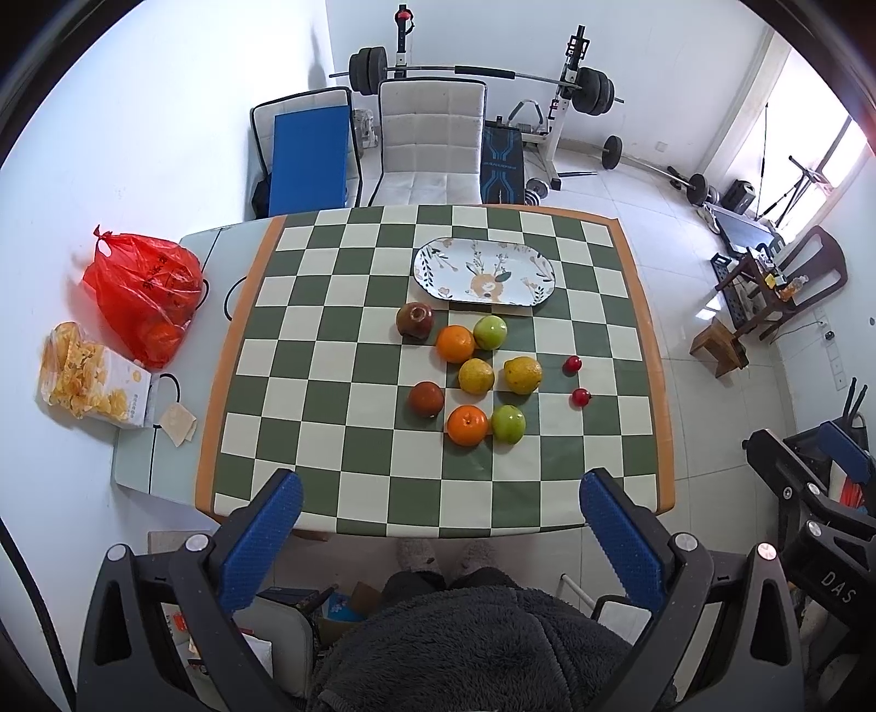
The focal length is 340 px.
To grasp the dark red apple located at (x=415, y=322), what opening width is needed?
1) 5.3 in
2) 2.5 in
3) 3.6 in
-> 2
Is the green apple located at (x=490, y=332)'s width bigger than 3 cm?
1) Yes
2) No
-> 1
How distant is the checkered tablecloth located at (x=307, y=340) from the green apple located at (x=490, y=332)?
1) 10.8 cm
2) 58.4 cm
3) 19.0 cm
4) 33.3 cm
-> 4
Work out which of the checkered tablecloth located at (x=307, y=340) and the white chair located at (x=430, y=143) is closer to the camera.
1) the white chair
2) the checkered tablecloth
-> 2
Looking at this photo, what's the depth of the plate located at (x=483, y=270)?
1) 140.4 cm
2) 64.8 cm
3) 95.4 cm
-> 2
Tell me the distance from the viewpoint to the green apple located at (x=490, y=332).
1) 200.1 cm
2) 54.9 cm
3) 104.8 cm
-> 2
